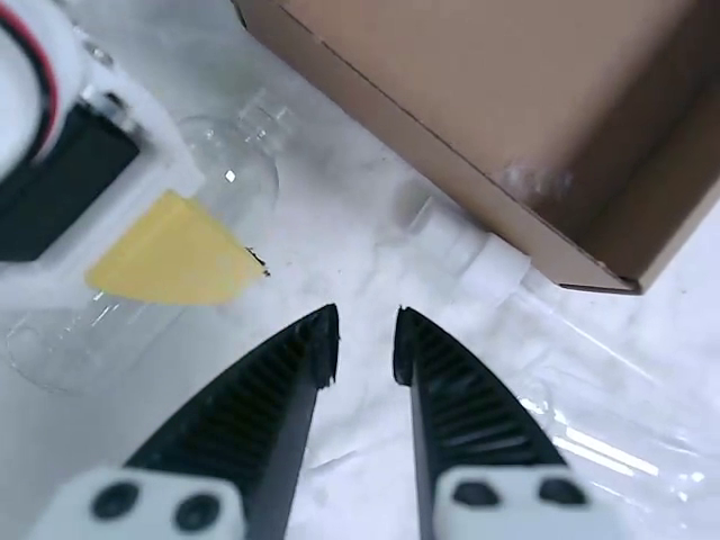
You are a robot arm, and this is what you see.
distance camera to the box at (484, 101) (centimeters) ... 22.2
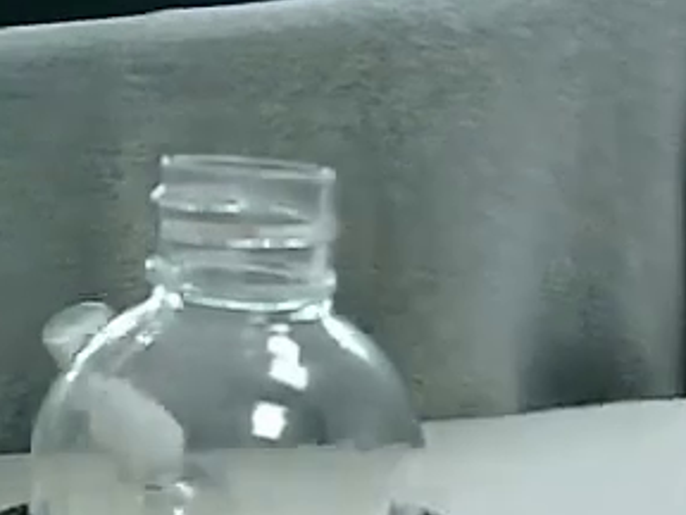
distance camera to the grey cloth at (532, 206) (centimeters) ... 47.2
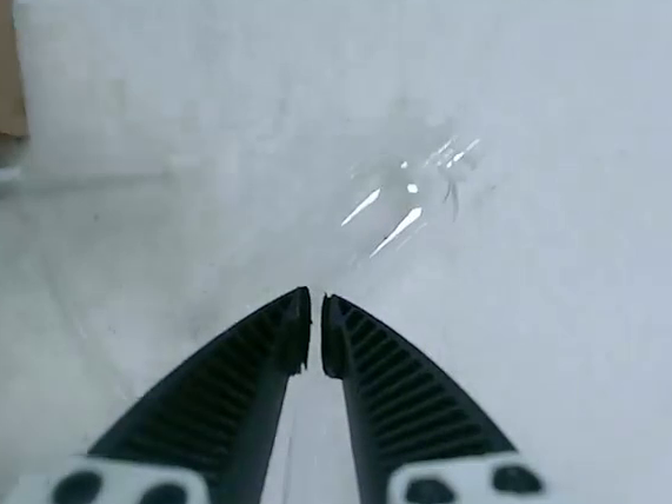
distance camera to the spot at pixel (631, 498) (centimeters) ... 23.5
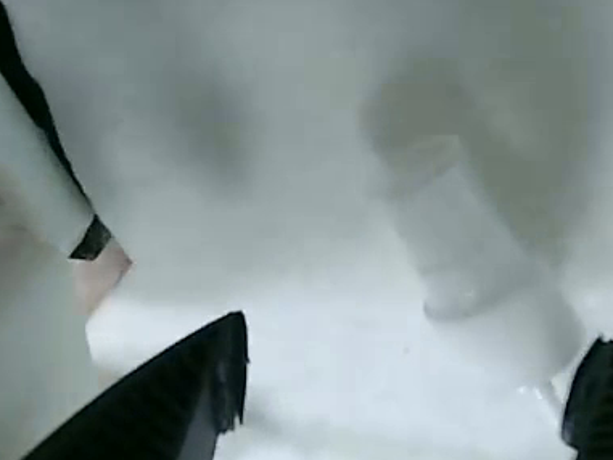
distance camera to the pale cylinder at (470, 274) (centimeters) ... 13.9
